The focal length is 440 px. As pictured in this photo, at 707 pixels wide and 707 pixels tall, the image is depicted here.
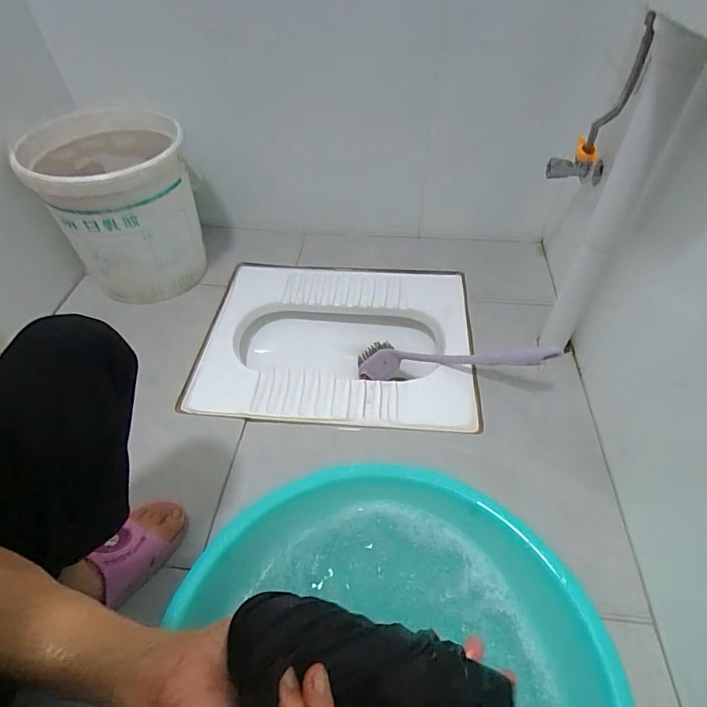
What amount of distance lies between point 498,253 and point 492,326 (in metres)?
0.272

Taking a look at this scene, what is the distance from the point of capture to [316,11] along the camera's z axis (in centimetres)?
55.4

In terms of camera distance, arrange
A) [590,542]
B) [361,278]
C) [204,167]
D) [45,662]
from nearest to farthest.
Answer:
[45,662]
[590,542]
[361,278]
[204,167]

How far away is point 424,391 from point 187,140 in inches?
35.67

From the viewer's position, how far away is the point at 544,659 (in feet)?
1.532

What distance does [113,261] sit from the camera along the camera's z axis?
2.964 feet

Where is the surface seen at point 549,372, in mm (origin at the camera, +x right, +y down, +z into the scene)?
(367, 35, 816)

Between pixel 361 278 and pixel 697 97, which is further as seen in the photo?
pixel 361 278

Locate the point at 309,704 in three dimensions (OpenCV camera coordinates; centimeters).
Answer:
(-2.5, 19.8, 24.5)

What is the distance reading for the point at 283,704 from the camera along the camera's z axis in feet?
0.797

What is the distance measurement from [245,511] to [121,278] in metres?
0.685

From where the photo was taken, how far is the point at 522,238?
110.8 cm

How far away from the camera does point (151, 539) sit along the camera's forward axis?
59.5 centimetres

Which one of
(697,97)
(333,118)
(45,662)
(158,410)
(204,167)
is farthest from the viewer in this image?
(204,167)

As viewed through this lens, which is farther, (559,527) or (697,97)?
(559,527)

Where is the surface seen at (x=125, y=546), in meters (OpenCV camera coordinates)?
(-0.303, 0.257, 0.578)

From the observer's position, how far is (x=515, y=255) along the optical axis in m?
1.153

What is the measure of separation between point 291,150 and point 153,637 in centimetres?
102.6

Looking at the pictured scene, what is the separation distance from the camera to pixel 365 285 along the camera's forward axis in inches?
41.98

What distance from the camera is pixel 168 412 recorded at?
0.787m

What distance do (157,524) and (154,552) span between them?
0.048 m

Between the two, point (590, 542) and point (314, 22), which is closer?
point (314, 22)

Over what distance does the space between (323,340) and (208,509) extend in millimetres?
494
